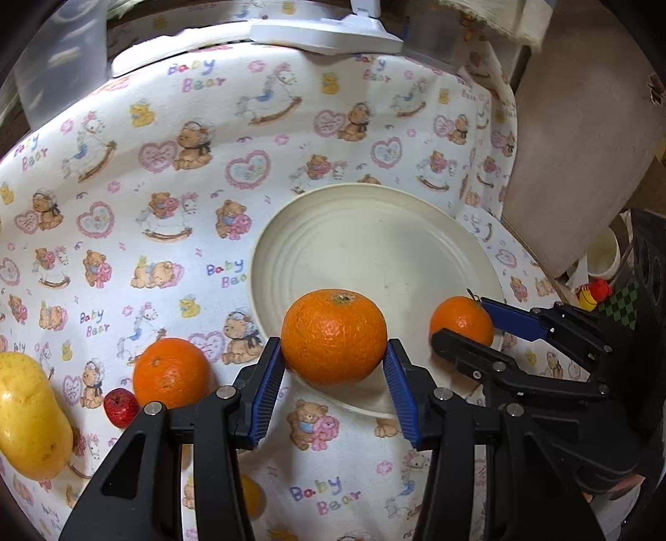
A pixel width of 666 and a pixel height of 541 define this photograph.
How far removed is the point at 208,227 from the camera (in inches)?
7.42

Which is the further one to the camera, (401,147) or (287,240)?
(401,147)

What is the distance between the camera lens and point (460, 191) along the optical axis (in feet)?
0.86

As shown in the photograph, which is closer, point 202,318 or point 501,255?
point 202,318

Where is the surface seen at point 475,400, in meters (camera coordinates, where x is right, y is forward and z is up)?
(0.106, 0.151, -0.090)

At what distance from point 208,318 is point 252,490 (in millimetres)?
116

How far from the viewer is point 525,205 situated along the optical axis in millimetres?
268

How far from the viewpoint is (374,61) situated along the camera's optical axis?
145mm

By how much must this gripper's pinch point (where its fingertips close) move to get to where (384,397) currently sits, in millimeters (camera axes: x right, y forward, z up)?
(32, 8, -37)

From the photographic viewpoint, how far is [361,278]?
0.625 feet

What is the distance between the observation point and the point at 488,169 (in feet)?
0.95

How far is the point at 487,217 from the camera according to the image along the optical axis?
30.6 cm

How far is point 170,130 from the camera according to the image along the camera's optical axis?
12.0 cm

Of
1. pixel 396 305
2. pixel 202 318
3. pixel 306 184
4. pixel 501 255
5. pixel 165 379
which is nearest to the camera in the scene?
pixel 165 379

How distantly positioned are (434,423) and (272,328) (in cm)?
10.7

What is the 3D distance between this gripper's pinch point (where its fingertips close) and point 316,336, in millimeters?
36

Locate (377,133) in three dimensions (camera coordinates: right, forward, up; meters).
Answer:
(0.042, 0.204, 0.131)

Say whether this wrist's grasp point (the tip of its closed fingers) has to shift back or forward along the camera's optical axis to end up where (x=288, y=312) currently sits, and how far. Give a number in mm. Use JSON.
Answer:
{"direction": "back", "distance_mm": 20}

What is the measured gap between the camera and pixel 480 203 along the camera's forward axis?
1.054 ft

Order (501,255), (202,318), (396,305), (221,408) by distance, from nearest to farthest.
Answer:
(221,408) < (202,318) < (396,305) < (501,255)

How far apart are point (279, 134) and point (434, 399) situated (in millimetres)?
188

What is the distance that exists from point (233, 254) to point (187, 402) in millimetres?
122

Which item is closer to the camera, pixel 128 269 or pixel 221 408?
pixel 221 408

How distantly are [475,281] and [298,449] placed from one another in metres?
0.19

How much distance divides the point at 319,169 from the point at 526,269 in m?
0.27

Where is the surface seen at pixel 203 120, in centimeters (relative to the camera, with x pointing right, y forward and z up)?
(-8.4, 12.8, 10.3)

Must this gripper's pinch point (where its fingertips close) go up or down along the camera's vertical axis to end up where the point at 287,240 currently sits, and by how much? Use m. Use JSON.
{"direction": "up", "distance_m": 0.063}
